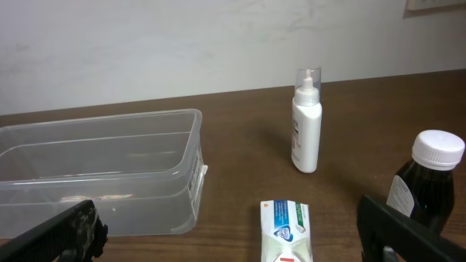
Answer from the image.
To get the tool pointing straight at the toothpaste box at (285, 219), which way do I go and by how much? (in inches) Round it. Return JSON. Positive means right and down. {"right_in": 3, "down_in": 5}
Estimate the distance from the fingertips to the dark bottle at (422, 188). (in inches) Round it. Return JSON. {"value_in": 8}
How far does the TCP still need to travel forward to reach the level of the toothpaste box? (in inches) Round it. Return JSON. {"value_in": 4}
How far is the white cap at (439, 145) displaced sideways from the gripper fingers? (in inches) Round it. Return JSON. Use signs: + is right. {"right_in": 7}
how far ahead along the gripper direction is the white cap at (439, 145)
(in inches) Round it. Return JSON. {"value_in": 4}
